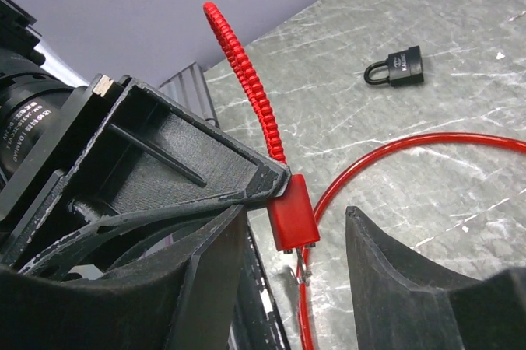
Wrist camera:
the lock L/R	Right
